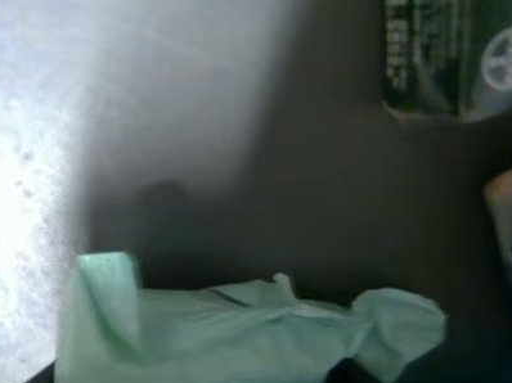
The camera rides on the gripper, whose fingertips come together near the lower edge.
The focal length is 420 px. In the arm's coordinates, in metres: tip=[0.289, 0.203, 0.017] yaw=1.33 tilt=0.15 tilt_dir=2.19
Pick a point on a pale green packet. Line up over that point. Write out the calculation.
Pale green packet: pixel (206, 373)
Going straight down, the gripper lands at: (191, 379)
Error right in the picture ≈ 0.001 m
Error up in the picture ≈ 0.016 m
Picture right, in the arm's axes = (cos(yaw), sin(yaw)) = (cos(1.33), sin(1.33)) = (0.238, 0.971)
Picture up, in the arm's axes = (-sin(yaw), cos(yaw)) = (-0.971, 0.238)
Move = error right * picture right + error up * picture up = 0.001 * (0.238, 0.971) + 0.016 * (-0.971, 0.238) = (-0.015, 0.005) m
Target = tip + move = (0.289, 0.203) + (-0.015, 0.005) = (0.274, 0.208) m
Distance to move = sqrt((-0.015)^2 + 0.005^2) = 0.016 m
Lined up already (within 0.02 m)? 0.016 < 0.02, so yes
